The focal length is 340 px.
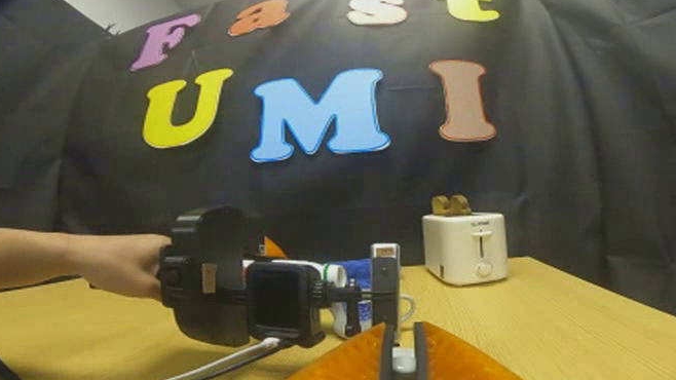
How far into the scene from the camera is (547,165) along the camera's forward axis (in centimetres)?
68.4

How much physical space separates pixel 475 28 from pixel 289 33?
57.0 centimetres

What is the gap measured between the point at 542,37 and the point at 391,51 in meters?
0.45

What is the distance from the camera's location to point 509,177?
73.8 centimetres

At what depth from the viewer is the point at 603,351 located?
0.617 ft

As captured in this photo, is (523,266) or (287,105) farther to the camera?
(287,105)

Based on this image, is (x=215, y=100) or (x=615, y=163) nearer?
(x=615, y=163)

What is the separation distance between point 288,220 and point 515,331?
2.081 feet

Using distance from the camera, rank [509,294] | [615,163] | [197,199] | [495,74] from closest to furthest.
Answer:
1. [509,294]
2. [615,163]
3. [495,74]
4. [197,199]

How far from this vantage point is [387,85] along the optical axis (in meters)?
0.80

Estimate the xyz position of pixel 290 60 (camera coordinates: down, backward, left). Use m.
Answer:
(-0.436, -0.892, 0.152)

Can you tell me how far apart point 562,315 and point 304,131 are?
72.9 centimetres

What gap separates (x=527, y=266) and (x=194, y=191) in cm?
89.3

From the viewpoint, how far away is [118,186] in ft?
2.89

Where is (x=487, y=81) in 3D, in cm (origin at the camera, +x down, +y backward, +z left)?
(-33.6, -75.9, -38.7)

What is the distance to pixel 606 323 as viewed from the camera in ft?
0.80

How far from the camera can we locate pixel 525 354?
23.6cm

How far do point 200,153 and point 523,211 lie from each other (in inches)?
35.48

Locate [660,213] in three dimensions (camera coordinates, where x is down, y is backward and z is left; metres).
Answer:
(0.040, -0.405, -0.633)

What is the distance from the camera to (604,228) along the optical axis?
1.786 feet

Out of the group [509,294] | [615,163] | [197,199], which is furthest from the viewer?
[197,199]

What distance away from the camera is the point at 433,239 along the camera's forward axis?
649 millimetres

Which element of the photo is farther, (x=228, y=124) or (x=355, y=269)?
(x=228, y=124)
